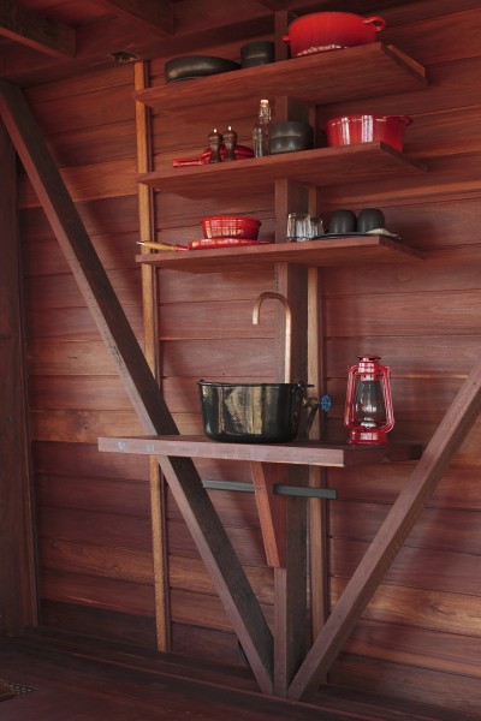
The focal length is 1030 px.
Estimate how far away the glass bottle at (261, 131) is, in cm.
320.3
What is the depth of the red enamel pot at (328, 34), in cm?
296.3
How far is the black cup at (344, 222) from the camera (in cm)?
305.7
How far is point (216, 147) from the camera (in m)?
3.258
